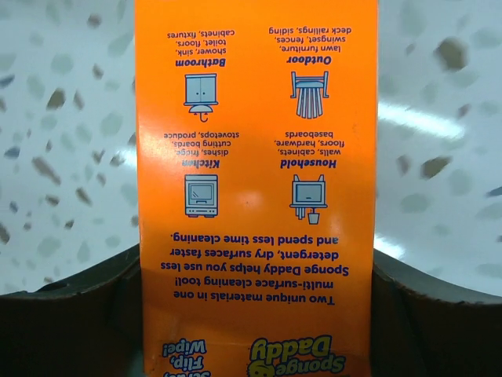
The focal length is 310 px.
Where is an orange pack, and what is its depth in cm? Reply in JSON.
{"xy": [256, 89], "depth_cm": 8.7}
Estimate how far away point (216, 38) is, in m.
0.087
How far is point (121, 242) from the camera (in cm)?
25.8
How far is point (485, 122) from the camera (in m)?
0.195
